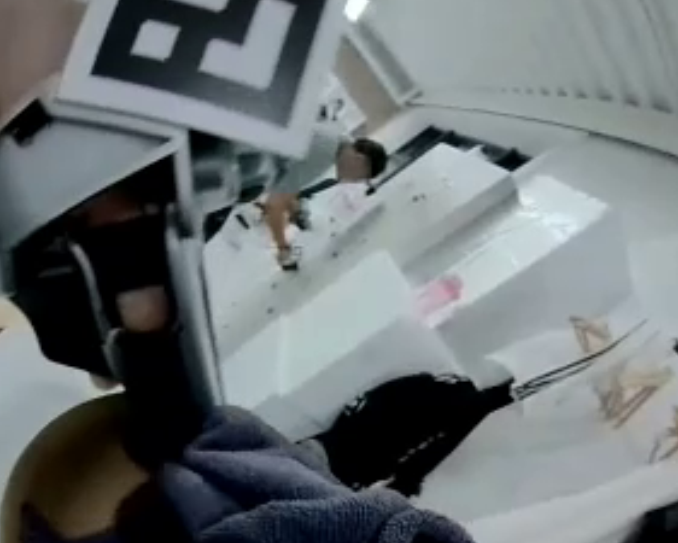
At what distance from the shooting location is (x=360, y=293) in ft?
4.123

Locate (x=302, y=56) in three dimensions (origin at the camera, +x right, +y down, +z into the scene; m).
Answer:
(-0.009, -0.057, 0.094)

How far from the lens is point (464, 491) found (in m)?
0.933

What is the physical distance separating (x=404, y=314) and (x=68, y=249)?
0.949 metres

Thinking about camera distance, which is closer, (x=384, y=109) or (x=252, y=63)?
(x=252, y=63)

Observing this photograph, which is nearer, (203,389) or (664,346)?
(203,389)

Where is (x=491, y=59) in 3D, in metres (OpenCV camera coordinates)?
(1.233, -1.812, 2.866)

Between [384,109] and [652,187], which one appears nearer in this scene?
[652,187]

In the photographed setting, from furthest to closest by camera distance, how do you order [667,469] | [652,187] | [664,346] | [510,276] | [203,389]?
[652,187] > [510,276] > [664,346] > [667,469] > [203,389]

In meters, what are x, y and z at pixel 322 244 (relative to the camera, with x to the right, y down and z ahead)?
(-0.080, -0.130, 1.790)

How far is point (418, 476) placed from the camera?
3.198 ft

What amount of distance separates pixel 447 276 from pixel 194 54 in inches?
40.46

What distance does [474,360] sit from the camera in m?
1.126

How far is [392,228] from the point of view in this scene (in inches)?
61.84

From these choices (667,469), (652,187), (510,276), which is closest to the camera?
(667,469)

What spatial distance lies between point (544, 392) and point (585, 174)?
149.3 centimetres

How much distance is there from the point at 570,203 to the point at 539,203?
12.4 cm

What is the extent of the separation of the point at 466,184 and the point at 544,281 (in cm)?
56.7

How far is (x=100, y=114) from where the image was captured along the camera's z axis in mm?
77

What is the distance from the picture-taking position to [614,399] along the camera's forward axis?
2.686 ft

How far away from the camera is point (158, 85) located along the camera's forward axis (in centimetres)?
8.1

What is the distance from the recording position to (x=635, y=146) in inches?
63.77

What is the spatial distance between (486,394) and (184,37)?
978mm
